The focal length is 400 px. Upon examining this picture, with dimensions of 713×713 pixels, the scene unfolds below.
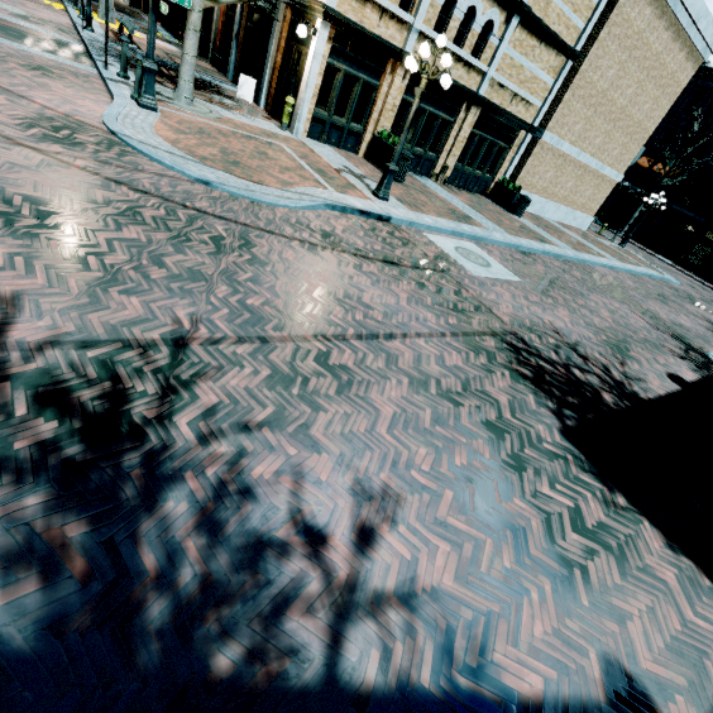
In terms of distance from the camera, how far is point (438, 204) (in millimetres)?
13818

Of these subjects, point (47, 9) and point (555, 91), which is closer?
point (47, 9)

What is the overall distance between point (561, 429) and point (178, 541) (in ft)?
15.7

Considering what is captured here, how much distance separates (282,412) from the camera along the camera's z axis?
3733 millimetres

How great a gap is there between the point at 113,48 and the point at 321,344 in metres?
14.5

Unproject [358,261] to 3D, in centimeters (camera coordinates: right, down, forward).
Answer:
(4, -171, 735)

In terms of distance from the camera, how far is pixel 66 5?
1625cm

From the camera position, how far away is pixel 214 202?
705cm

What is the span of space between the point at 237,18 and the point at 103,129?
12755 mm

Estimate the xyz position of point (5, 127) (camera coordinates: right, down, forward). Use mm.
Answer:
(-5195, -3395, 6315)

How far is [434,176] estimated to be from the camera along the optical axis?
57.4ft

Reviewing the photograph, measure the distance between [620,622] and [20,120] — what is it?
33.2 ft

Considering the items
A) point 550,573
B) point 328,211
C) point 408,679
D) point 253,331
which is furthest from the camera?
point 328,211

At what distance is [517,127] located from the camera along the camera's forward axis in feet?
61.5

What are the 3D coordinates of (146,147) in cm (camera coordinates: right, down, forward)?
(-384, -382, 768)

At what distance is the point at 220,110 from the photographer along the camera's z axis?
39.9ft

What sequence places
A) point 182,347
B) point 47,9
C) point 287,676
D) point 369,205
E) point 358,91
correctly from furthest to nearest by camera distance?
1. point 47,9
2. point 358,91
3. point 369,205
4. point 182,347
5. point 287,676

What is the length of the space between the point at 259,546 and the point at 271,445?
2.89 feet

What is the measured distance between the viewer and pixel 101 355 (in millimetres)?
3514

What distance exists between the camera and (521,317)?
826 centimetres

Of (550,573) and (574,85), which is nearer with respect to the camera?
(550,573)

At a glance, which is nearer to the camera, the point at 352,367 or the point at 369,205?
the point at 352,367

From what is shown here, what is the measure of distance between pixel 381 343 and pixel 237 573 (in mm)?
3410
